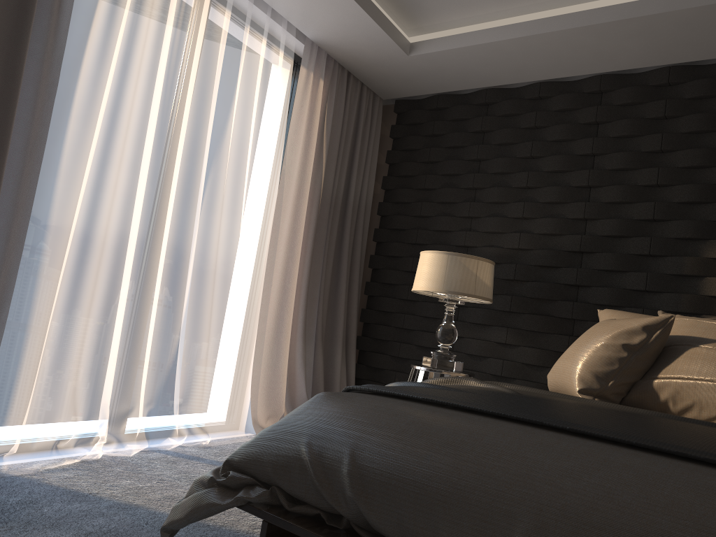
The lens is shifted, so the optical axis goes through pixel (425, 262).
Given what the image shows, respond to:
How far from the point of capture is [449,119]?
435 centimetres

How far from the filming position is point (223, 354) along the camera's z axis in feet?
11.4

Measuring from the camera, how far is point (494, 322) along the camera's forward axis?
3.86 metres

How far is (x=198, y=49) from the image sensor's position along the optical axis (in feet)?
10.2

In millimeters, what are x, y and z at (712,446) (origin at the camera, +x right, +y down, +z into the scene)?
(669, 430, 1437)

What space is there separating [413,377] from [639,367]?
2.08m

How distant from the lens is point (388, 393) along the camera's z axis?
6.11ft

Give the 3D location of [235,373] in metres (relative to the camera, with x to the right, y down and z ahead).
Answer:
(-1.12, 0.65, 3.62)

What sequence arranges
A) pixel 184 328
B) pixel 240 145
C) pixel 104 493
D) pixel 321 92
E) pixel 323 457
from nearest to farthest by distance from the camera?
pixel 323 457 < pixel 104 493 < pixel 184 328 < pixel 240 145 < pixel 321 92

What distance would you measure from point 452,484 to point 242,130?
2.67 meters

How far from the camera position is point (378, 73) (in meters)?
4.24

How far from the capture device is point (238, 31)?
3.37 meters

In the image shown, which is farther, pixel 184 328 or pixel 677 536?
pixel 184 328

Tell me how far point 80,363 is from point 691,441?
251cm

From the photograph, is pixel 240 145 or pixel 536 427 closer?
pixel 536 427

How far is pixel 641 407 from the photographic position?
7.52ft

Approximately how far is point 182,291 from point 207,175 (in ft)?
2.11

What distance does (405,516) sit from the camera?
1.42 meters

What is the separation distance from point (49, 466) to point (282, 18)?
105 inches

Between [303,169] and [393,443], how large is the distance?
8.87 ft

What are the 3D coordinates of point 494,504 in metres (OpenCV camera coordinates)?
(0.15, 0.52, 1.31)

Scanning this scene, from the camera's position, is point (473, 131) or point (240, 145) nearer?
point (240, 145)

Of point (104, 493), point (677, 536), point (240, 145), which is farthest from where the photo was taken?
point (240, 145)
